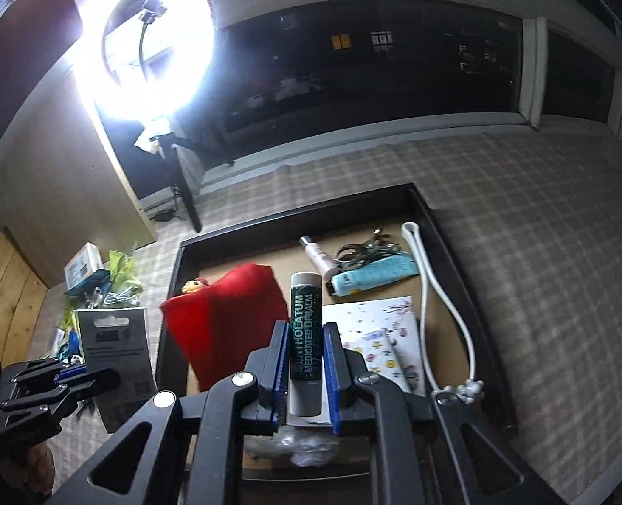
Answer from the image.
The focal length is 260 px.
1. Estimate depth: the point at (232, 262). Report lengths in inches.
14.6 in
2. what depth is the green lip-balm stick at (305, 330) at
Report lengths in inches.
4.4 in
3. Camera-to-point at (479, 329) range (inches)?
7.6 in
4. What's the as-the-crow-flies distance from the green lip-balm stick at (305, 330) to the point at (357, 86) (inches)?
20.1 in
